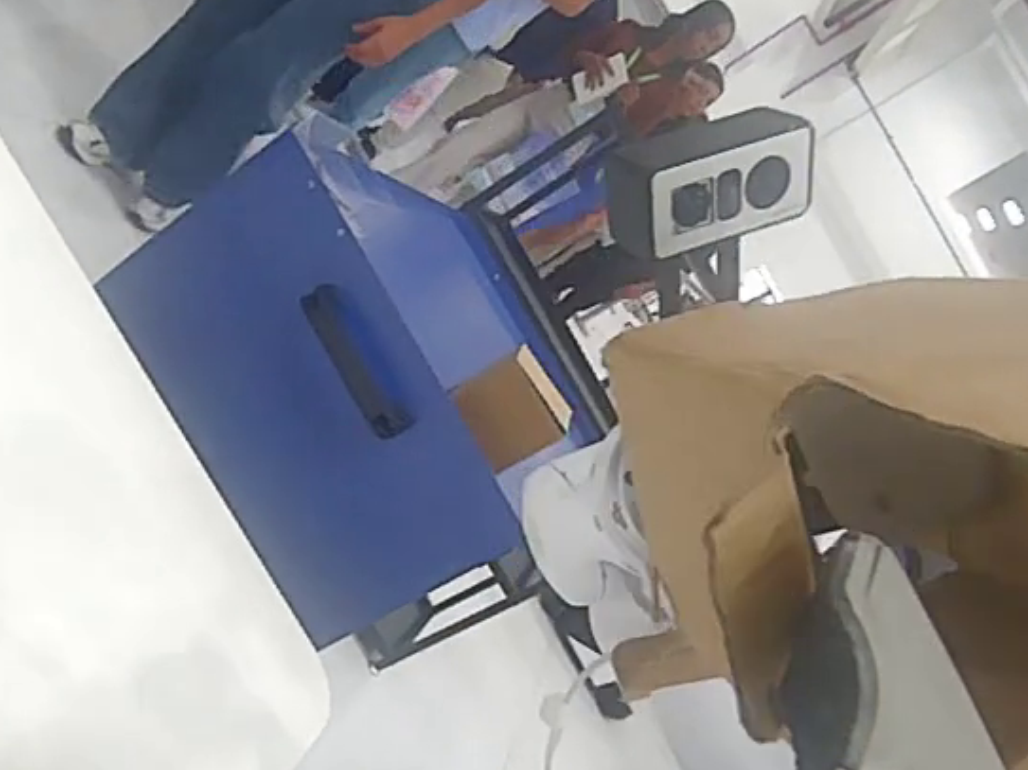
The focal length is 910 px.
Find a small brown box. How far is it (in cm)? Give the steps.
Position in the image: (515, 415)
Opposite edges: (472, 435), (553, 386)
Apparent size = sqrt((553 - 472)^2 + (435 - 386)^2) = 95 px
True size ≈ 8.4 cm
Distance = focal length * true size / apparent size = 910 * 8.4 / 95 = 80.5 cm
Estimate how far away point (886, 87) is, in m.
6.248
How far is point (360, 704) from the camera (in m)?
2.052
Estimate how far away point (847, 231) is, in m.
6.260
